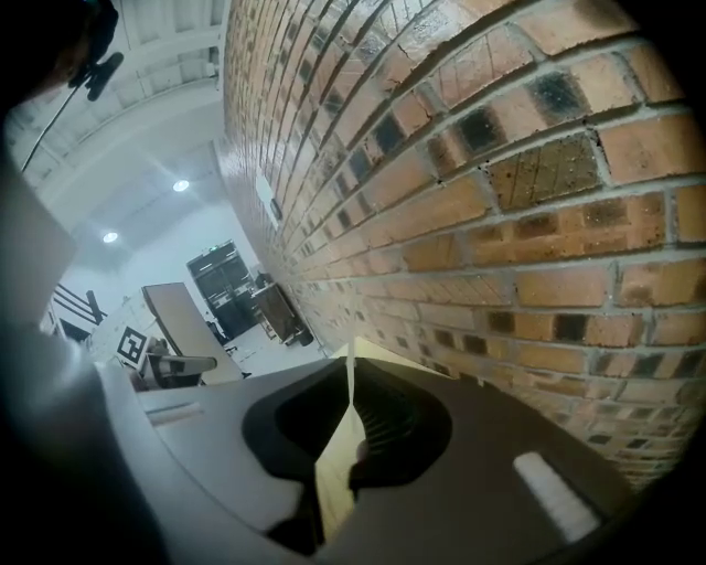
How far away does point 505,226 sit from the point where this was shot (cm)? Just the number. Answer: 14.0
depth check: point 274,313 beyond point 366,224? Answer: Yes
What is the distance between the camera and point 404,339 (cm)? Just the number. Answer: 43.1
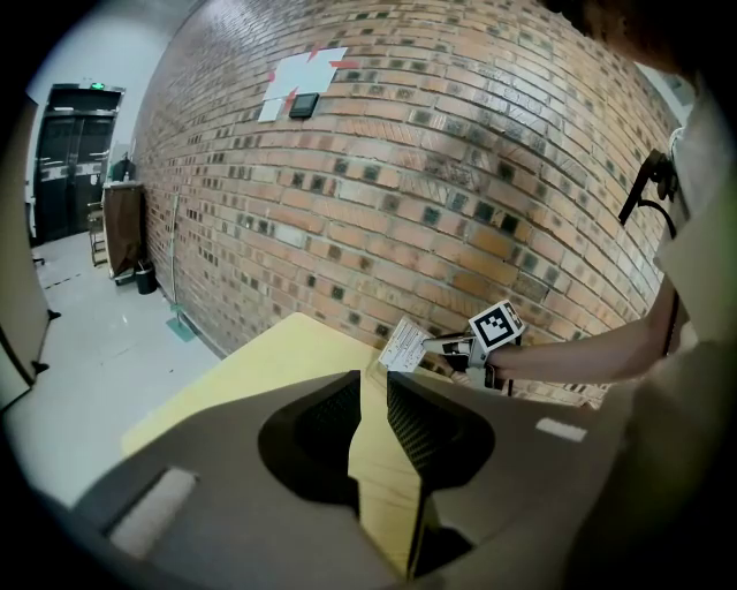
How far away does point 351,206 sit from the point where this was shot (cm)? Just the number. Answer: 45.0
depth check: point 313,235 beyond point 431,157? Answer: Yes
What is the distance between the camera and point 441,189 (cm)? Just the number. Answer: 37.6
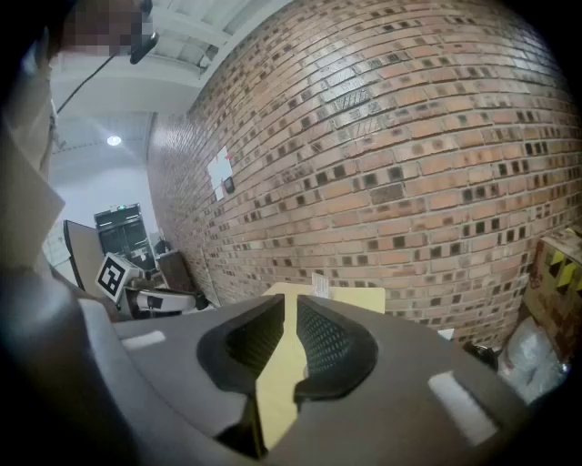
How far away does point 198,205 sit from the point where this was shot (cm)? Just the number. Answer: 120.3
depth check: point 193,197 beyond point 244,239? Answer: Yes
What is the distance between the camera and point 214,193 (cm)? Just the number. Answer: 98.3
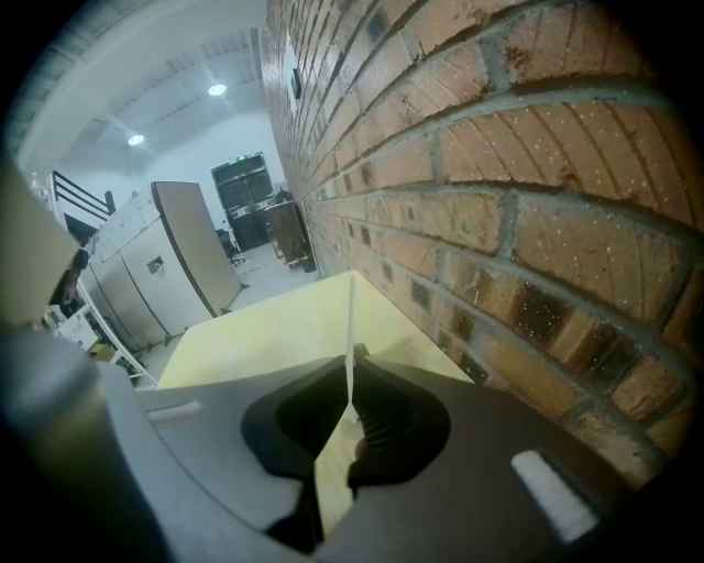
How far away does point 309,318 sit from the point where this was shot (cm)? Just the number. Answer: 37.9
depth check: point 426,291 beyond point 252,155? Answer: No
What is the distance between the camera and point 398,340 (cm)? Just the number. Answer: 27.1
